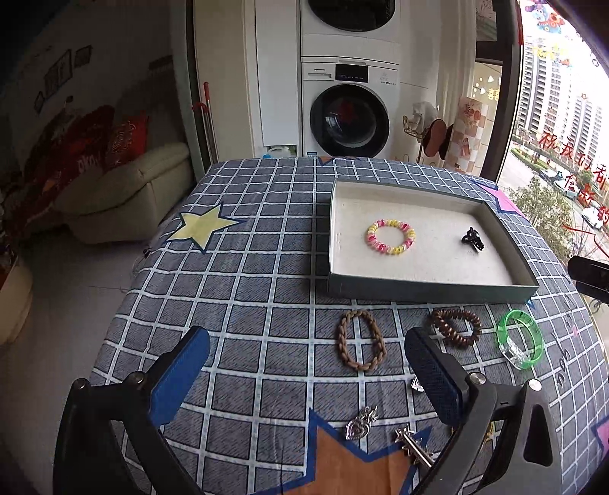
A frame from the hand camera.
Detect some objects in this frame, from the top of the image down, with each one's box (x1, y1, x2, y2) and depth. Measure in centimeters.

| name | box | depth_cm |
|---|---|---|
| white washing machine | [301, 57, 399, 158] | 110.4 |
| beige sofa | [54, 70, 194, 244] | 83.9 |
| red pillow | [105, 113, 148, 171] | 101.8 |
| shallow rectangular box | [328, 179, 539, 304] | 28.0 |
| colorful beaded bracelet | [366, 219, 416, 255] | 29.6 |
| black hair claw clip | [462, 227, 485, 251] | 28.3 |
| brown braided bracelet | [431, 309, 481, 347] | 19.9 |
| brown braided bracelet | [338, 310, 387, 371] | 19.9 |
| silver heart charm | [345, 406, 378, 441] | 14.5 |

